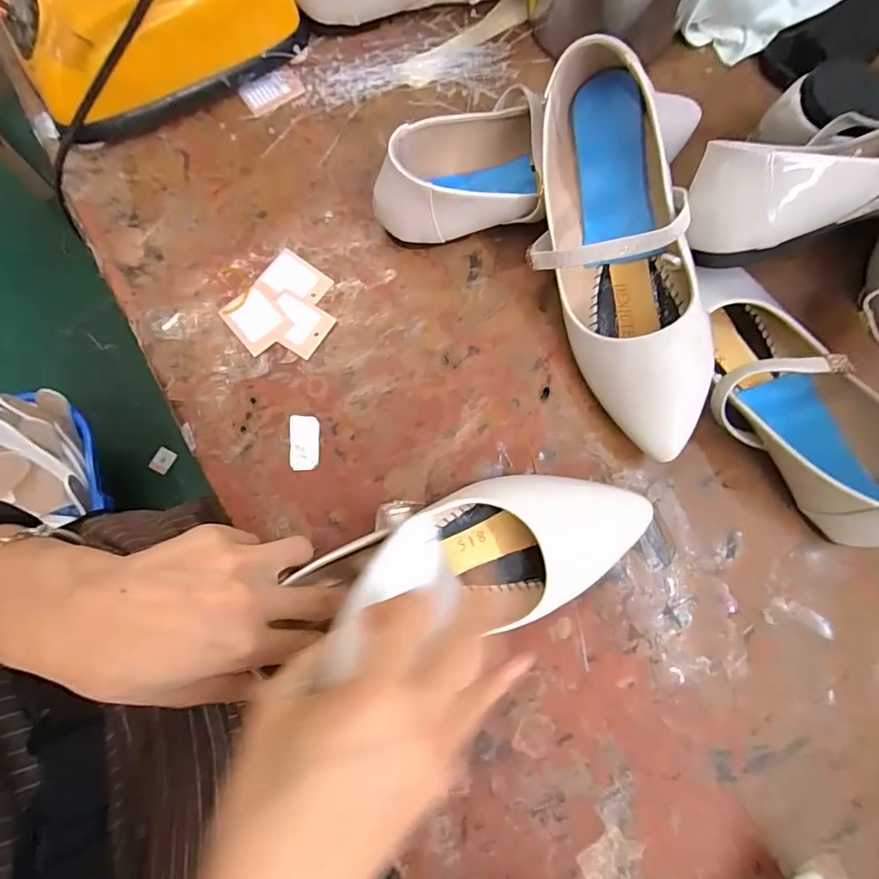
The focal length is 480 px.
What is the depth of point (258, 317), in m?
0.363
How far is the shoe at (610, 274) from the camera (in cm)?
32.7
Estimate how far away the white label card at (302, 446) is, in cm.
34.9
